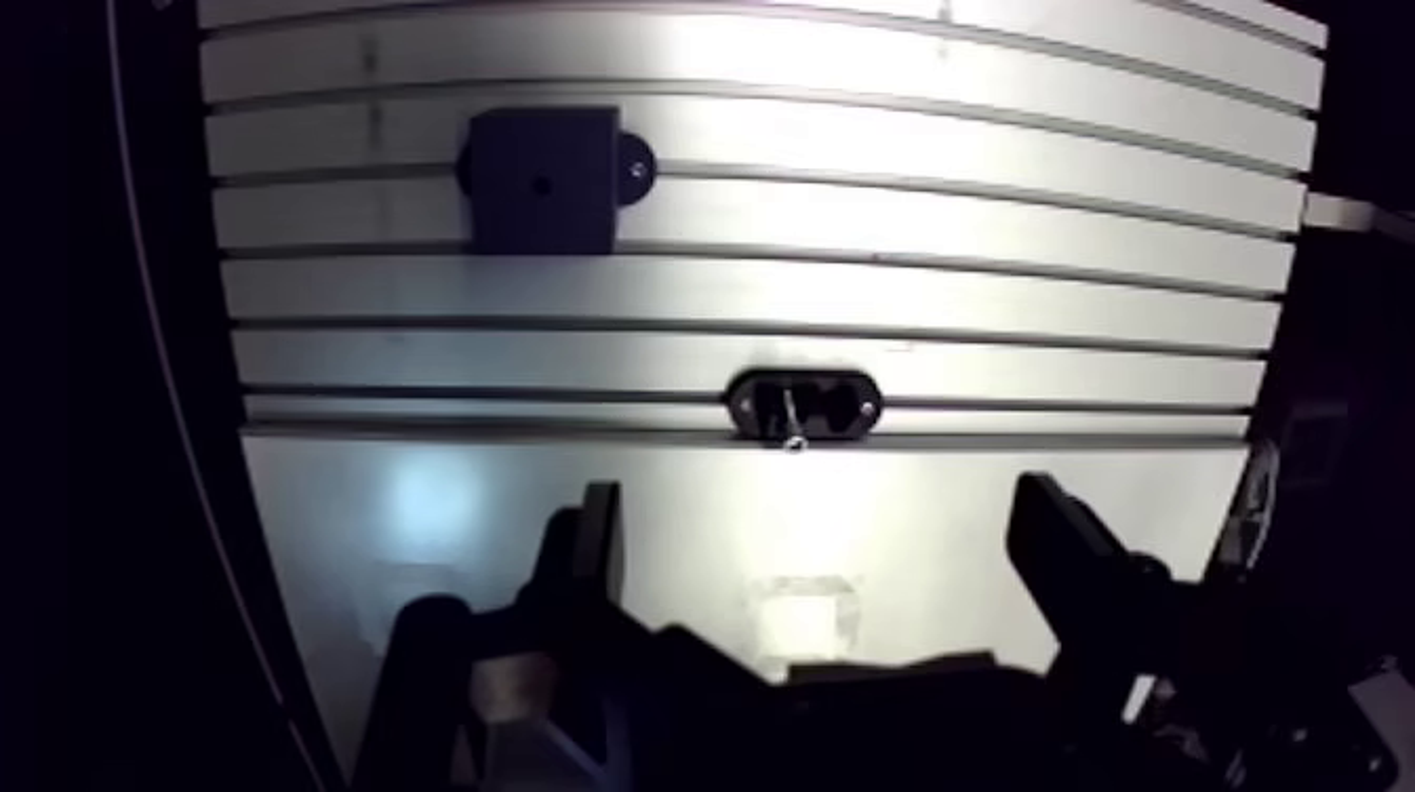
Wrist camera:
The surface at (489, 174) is 0.069 meters above the tabletop.
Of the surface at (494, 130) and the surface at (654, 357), the surface at (654, 357) is lower.
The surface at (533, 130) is 0.068 meters above the tabletop.
